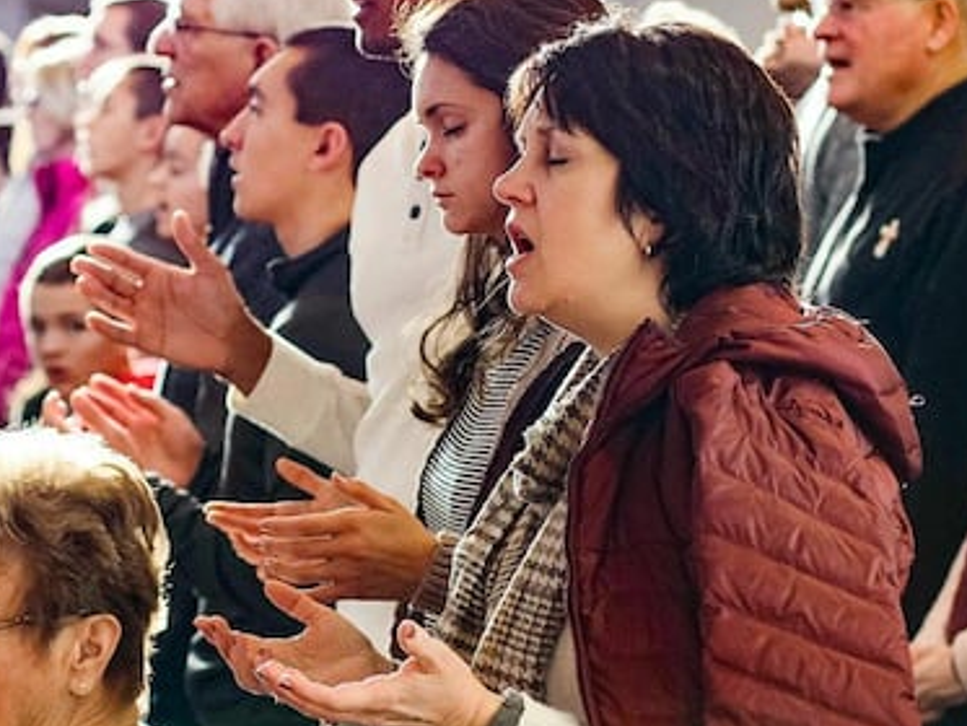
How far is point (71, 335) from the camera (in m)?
4.223
